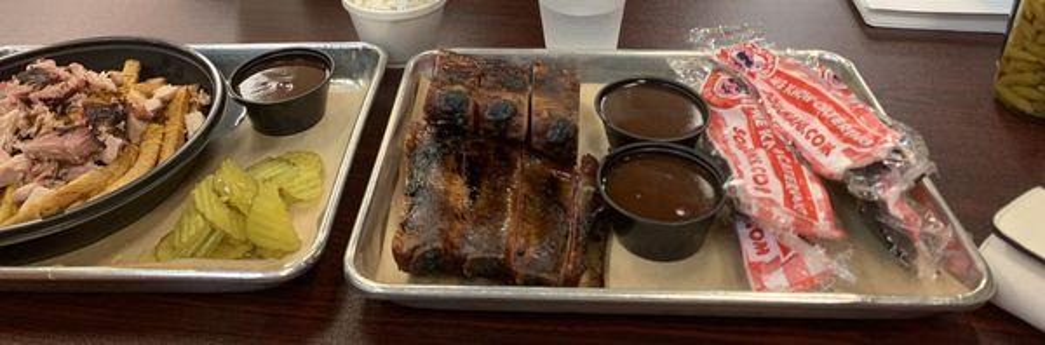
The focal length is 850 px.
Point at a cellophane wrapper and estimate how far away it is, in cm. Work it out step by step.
Location: (836, 138)
Endpoints: (694, 30), (948, 239)
Apparent size = √((948 - 694)² + (239 - 30)²) = 329 px
Physical size ≈ 17.4 cm
Depth = focal length × physical size / apparent size = 850 × 17.4 / 329 = 45.0 cm
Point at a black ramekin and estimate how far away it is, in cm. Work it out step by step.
Location: (653, 229)
Endpoints: (650, 142), (671, 260)
Apparent size = √((671 - 650)² + (260 - 142)²) = 120 px
Physical size ≈ 5.9 cm
Depth = focal length × physical size / apparent size = 850 × 5.9 / 120 = 41.8 cm
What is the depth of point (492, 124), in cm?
45.7
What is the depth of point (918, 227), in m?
0.41
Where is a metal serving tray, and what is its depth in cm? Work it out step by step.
Location: (638, 274)
Endpoints: (366, 196), (988, 274)
Apparent size = √((988 - 366)² + (274 - 196)²) = 627 px
Physical size ≈ 30.4 cm
Depth = focal length × physical size / apparent size = 850 × 30.4 / 627 = 41.2 cm
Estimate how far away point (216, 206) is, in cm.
43.4
